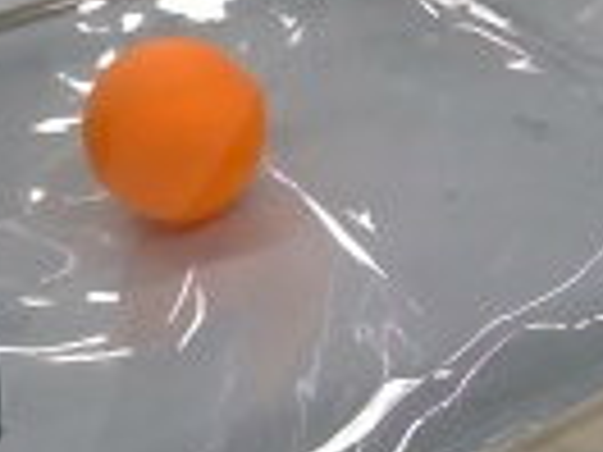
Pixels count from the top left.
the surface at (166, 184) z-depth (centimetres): 22.6
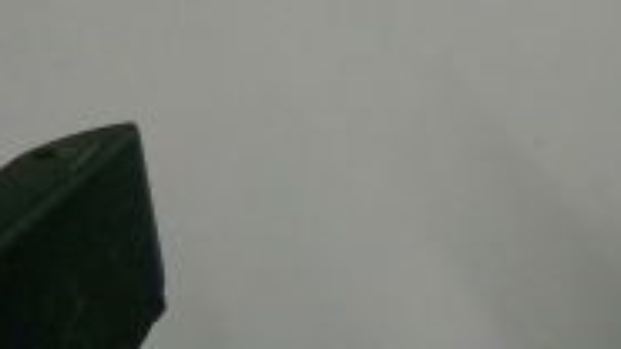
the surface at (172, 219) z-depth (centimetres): 18.4
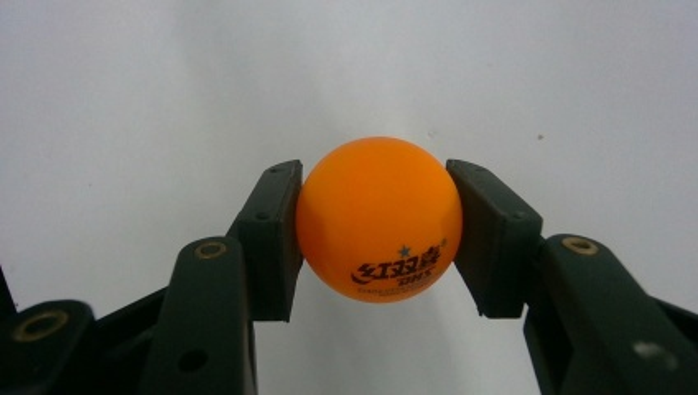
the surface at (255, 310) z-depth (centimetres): 8.2
